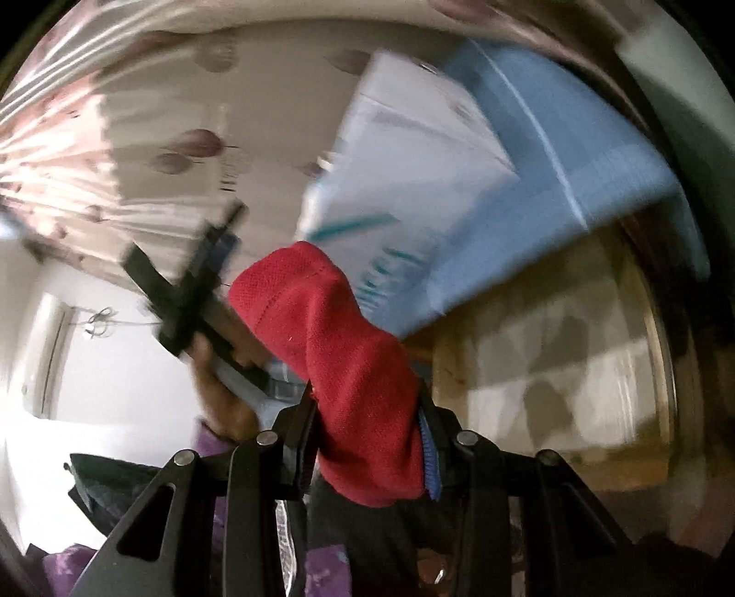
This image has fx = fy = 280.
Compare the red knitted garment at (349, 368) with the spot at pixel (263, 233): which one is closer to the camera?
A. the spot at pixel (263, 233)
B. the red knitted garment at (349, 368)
B. the red knitted garment at (349, 368)
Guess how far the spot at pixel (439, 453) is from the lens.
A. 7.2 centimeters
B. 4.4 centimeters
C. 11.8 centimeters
A. 7.2 centimeters
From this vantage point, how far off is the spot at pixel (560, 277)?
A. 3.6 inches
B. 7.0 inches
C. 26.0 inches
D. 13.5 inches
D. 13.5 inches
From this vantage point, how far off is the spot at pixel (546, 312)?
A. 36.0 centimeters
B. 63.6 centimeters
A. 36.0 centimeters
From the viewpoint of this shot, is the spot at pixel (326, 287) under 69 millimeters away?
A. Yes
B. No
B. No
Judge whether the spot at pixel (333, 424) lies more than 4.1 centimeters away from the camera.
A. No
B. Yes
B. Yes
